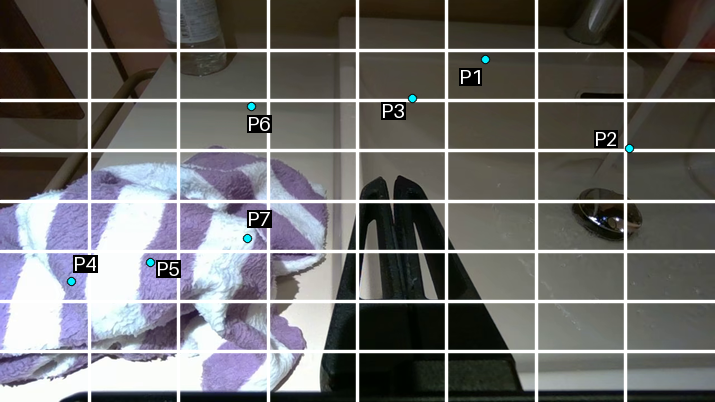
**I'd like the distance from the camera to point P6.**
40.2 cm

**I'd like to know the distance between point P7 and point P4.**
8.5 cm

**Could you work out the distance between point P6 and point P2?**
46.2 cm

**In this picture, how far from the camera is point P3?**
41.6 cm

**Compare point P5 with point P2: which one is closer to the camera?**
Point P5

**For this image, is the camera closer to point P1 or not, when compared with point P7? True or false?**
False

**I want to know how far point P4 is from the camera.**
17.5 cm

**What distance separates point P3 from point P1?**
8.8 cm

